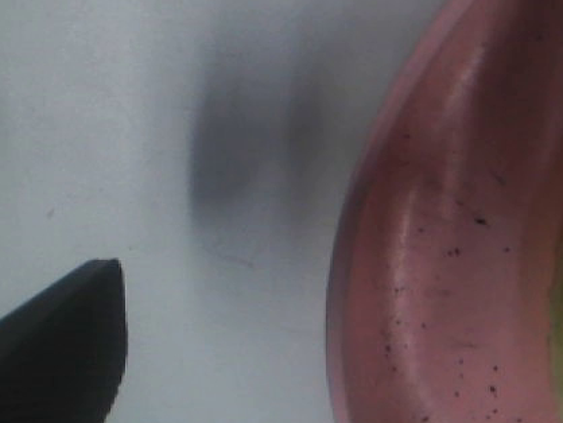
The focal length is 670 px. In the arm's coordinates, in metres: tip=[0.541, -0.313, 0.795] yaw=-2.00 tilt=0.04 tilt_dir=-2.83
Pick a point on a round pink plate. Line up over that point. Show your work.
Round pink plate: at (531, 73)
Where the gripper would land: (350, 226)
Gap right in the image ≈ 0.037 m
Gap up in the image ≈ 0.034 m
Image right, in the arm's axes = (cos(yaw), sin(yaw)) = (cos(-2.00), sin(-2.00)) = (-0.416, -0.909)
Image up, in the arm's axes = (-sin(yaw), cos(yaw)) = (0.909, -0.416)
Move = gap right × image right + gap up × image up = 0.037 × (-0.416, -0.909) + 0.034 × (0.909, -0.416) = (0.016, -0.048) m
Target = tip + move = (0.541, -0.313) + (0.016, -0.048) = (0.557, -0.361) m
Distance to move = √(0.016² + (-0.048)²) = 0.051 m
Lined up before the move (within 0.02 m)? 0.051 ≥ 0.02, so no
